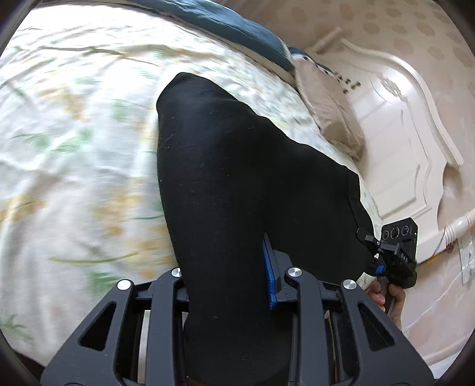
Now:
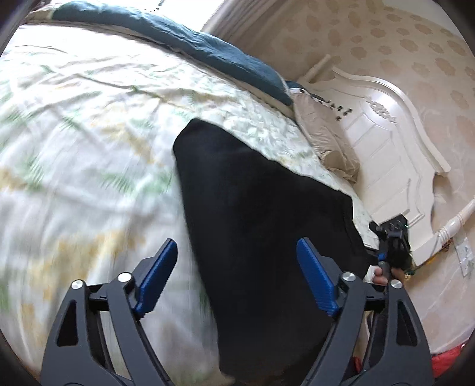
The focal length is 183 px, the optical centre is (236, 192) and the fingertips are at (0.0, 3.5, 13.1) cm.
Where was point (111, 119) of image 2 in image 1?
[55, 81]
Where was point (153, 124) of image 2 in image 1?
[98, 79]
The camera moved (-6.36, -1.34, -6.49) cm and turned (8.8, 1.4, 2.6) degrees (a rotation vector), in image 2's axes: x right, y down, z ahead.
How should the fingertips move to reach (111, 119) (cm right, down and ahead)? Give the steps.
Same point in image 1: (55, 81)
Lens distortion: too large to triangulate
Depth ≈ 17.3 cm
Right of the camera ≈ -15.5 cm
Down from the camera ≈ -9.0 cm
From the fingertips = (right, down, depth) − fingertips = (-15.5, -9.0, 17.3) − (0.0, 3.5, 13.1) = (-15.5, -12.5, 4.2) cm
Would closing now pinch that exact spot? no
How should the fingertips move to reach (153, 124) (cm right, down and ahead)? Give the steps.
Same point in image 1: (98, 79)
Lens distortion: too large to triangulate
Depth ≈ 22.2 cm
Right of the camera ≈ -11.4 cm
Down from the camera ≈ -9.3 cm
From the fingertips = (right, down, depth) − fingertips = (-11.4, -9.3, 22.2) − (0.0, 3.5, 13.1) = (-11.4, -12.8, 9.1) cm
Would closing now pinch that exact spot? no
